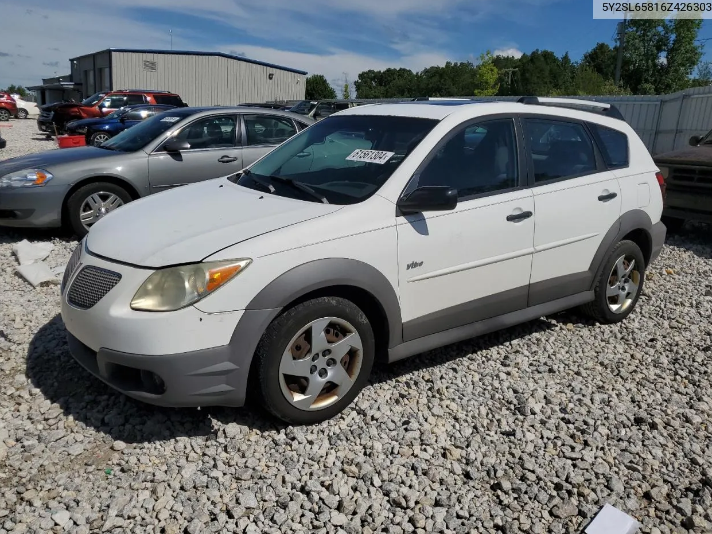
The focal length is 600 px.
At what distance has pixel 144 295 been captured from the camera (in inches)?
119

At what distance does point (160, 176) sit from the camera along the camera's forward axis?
736 centimetres

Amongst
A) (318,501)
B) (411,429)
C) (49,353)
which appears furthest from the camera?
(49,353)

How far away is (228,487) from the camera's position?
295 centimetres

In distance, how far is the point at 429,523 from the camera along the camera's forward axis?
108 inches

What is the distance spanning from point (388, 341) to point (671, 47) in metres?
55.7

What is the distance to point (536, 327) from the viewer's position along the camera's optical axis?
5018mm

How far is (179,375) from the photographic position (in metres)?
2.96

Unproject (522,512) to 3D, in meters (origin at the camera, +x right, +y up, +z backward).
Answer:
(0.79, -1.16, -2.84)

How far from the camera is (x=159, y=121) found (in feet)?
25.7

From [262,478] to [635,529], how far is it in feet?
5.79

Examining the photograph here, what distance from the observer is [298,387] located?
3331 mm

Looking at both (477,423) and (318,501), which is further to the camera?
(477,423)

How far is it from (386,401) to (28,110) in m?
43.7

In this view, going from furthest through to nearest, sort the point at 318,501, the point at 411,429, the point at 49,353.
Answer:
the point at 49,353 > the point at 411,429 > the point at 318,501

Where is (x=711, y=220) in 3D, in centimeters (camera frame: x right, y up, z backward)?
(461, 60, -778)

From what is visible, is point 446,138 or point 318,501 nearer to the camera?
point 318,501

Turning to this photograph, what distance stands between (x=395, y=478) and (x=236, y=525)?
814 millimetres

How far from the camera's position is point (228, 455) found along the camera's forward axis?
10.4ft

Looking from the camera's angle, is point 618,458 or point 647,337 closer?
point 618,458

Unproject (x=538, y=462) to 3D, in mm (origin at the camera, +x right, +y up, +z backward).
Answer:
(976, -1043, -3221)

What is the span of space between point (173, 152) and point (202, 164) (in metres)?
0.37

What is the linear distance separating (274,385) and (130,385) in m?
0.73
